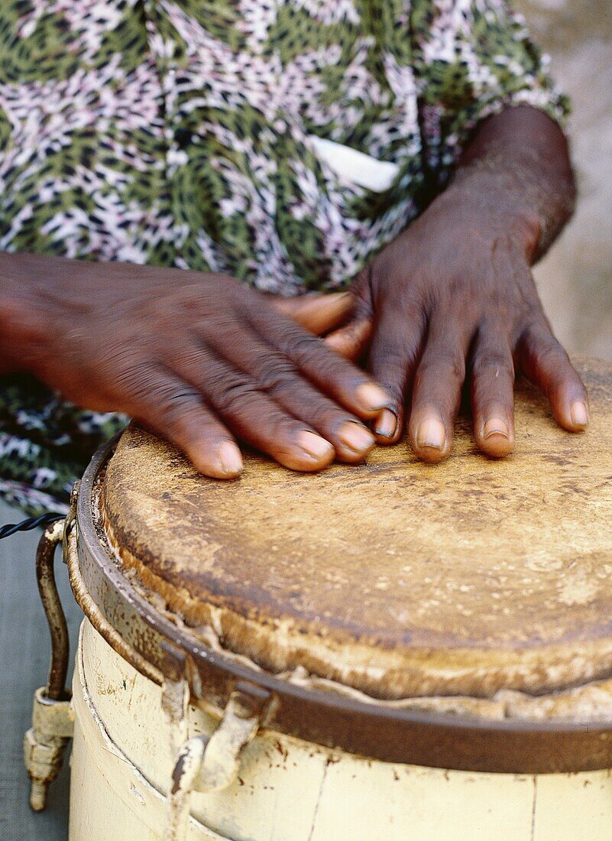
- the drum tuning lug at pixel column 53, row 692 longest visible dimension (cm): 16.0
